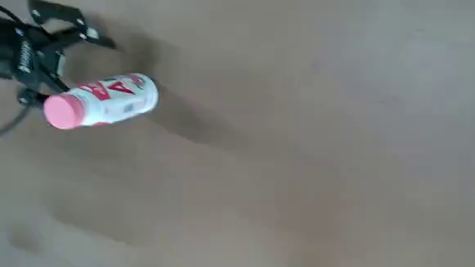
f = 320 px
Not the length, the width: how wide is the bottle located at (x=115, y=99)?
5.6 centimetres.

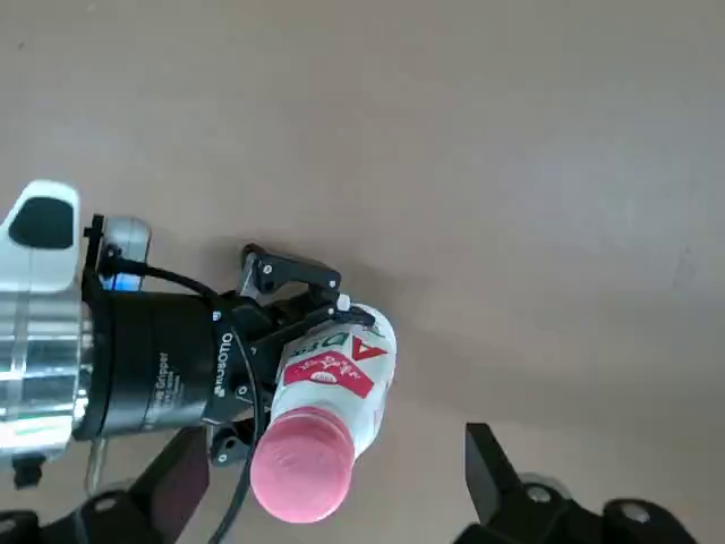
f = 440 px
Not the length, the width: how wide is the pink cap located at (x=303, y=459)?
4.1 centimetres.

